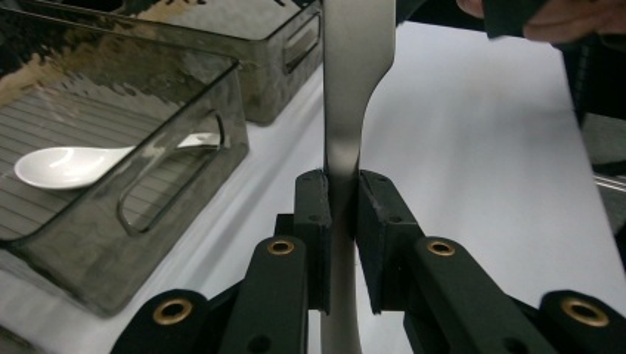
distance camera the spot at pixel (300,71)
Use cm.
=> About 31.1 cm.
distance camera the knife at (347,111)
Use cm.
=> About 9.6 cm.
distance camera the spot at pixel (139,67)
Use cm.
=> About 25.4 cm.
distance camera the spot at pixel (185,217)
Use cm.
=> About 20.0 cm.
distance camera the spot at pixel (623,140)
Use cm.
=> About 121.3 cm.
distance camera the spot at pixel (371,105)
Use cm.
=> About 31.0 cm.
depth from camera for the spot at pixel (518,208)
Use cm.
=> About 22.6 cm from the camera.
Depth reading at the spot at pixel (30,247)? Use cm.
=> 11.7 cm or so.
